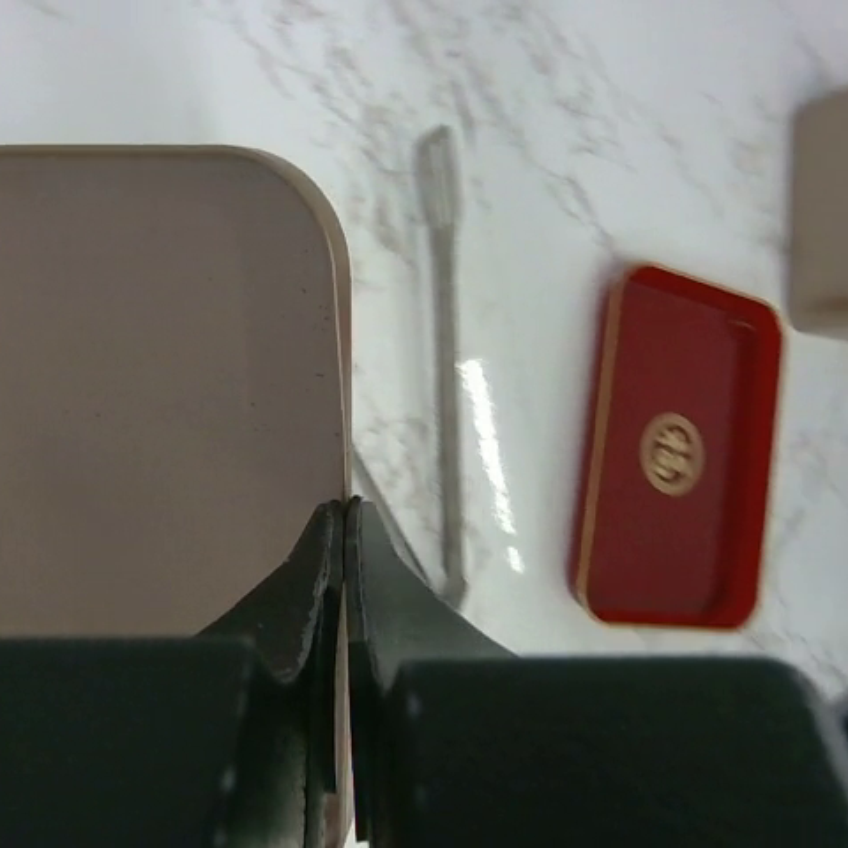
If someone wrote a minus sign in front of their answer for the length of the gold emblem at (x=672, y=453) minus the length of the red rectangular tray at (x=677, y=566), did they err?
no
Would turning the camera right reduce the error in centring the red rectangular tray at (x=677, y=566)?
yes
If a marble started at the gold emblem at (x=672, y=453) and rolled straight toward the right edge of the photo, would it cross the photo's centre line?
no
